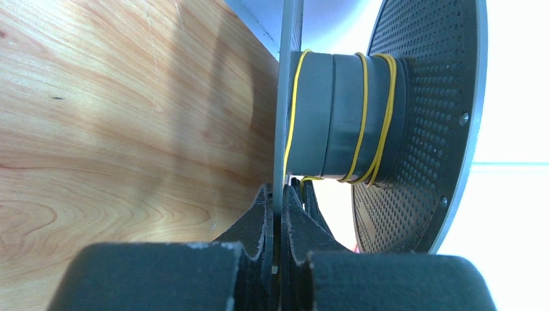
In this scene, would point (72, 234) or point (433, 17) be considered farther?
point (433, 17)

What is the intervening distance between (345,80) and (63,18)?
5.41 inches

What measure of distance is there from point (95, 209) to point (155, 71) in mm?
75

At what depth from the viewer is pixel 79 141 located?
0.381 feet

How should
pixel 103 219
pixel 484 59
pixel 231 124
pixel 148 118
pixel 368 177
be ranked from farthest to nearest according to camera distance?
1. pixel 231 124
2. pixel 368 177
3. pixel 148 118
4. pixel 103 219
5. pixel 484 59

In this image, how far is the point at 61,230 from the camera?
11.0cm

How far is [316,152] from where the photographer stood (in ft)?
0.543

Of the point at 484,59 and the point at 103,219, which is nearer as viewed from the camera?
the point at 484,59

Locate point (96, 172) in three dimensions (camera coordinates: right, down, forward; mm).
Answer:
(-80, 6, 122)

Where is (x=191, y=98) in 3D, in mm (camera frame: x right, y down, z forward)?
(-54, -37, 171)

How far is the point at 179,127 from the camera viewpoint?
0.532 feet

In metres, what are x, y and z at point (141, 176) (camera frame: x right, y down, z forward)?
(-0.070, 0.009, 0.141)

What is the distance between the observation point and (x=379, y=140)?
6.44 inches

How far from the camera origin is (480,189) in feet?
2.014

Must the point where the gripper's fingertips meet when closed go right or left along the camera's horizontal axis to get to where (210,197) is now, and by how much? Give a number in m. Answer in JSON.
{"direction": "left", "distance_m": 0.044}

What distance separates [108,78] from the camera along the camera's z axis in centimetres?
12.6

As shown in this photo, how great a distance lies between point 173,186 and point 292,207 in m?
0.081

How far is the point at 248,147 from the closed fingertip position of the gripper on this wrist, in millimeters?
81

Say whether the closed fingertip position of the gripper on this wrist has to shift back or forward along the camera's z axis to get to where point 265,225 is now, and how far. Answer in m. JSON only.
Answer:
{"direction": "back", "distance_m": 0.058}

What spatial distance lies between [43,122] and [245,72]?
140 millimetres

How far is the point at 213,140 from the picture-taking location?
188mm

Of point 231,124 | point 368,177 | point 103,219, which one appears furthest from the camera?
point 231,124

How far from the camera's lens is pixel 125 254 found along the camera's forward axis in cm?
3.3

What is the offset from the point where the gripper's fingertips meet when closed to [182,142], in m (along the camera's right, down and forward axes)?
(-0.056, -0.026, 0.015)

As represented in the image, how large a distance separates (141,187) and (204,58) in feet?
0.299

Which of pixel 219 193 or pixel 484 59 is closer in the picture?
pixel 484 59

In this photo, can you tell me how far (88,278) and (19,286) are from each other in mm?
104
